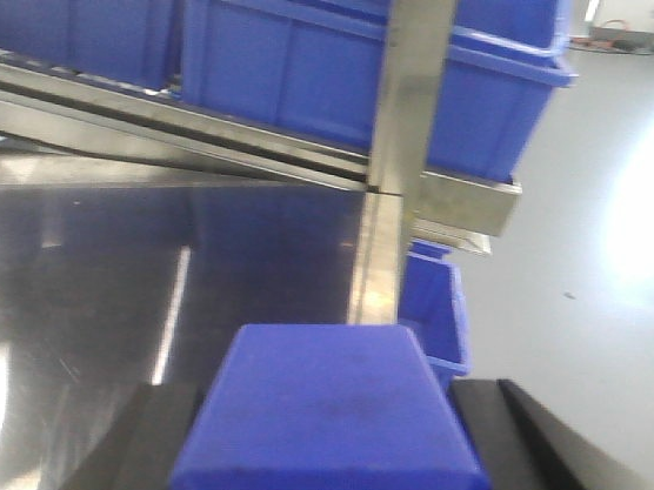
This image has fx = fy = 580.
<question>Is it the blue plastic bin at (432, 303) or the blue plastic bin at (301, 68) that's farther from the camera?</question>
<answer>the blue plastic bin at (432, 303)</answer>
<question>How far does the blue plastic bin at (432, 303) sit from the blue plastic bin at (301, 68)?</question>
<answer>32.0 in</answer>
